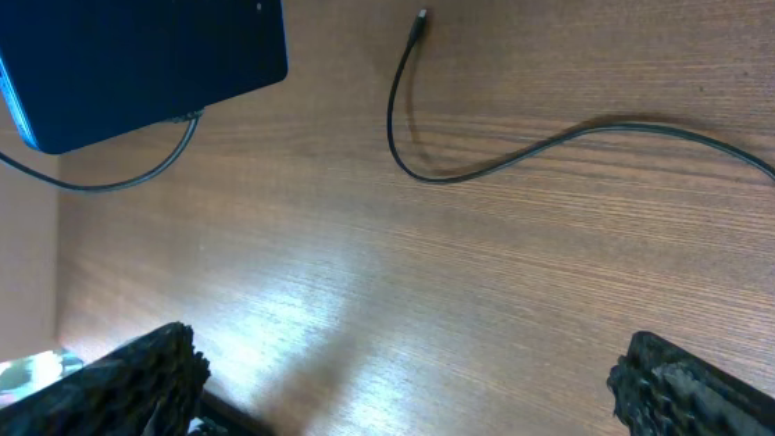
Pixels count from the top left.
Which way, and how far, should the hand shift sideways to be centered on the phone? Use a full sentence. Centering the tool tip on the phone calls for a sideways translation of 12.8 centimeters left.
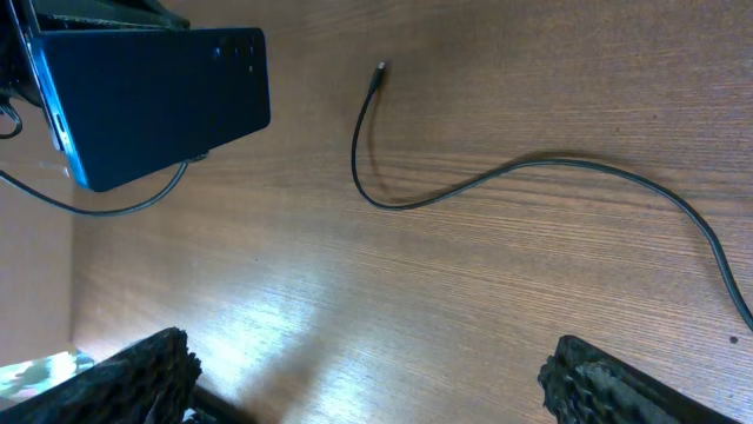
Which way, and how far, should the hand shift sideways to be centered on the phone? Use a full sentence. Centering the tool tip on the phone calls for a sideways translation of 12.2 centimeters left.
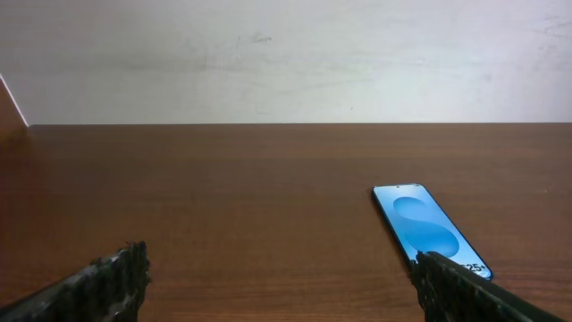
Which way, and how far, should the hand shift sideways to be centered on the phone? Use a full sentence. Centering the tool tip on the phone calls for a sideways translation of 16.1 centimeters right.
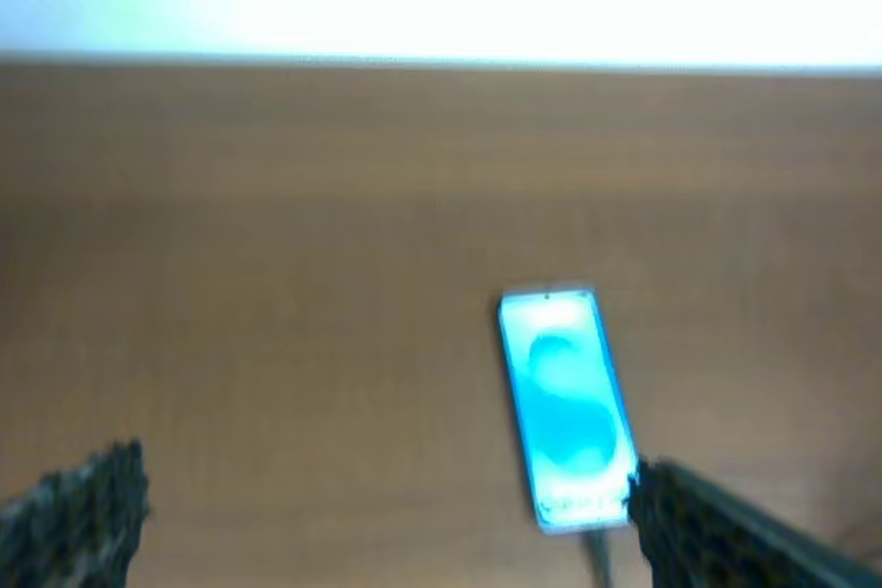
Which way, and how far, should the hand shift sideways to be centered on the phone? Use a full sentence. Centering the tool tip on the phone calls for a sideways translation of 12.1 centimeters right.
